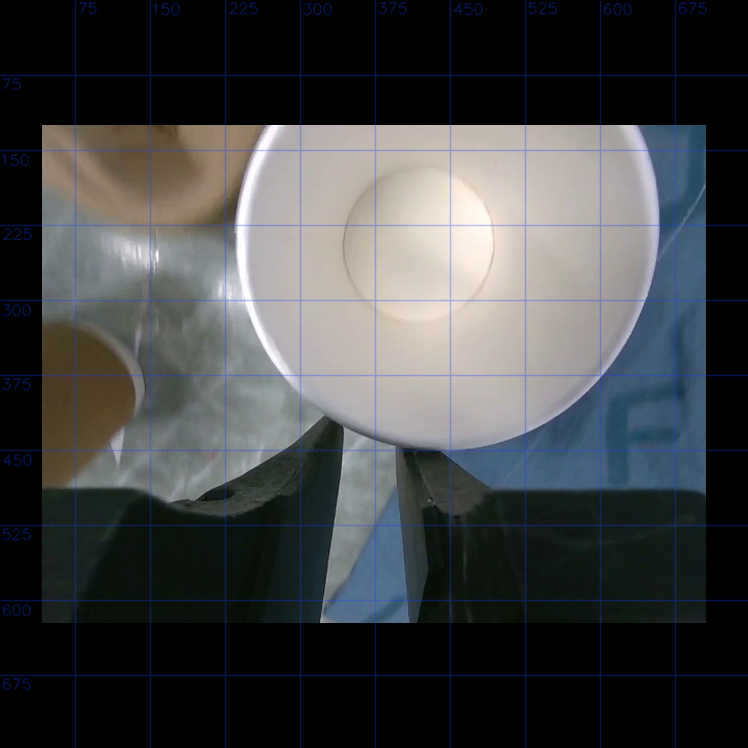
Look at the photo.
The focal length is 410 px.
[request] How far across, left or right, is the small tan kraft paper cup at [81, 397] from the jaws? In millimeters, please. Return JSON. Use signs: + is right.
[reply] {"right_mm": -118}
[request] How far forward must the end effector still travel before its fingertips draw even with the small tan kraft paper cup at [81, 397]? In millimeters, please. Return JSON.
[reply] {"estimate_mm": 16}
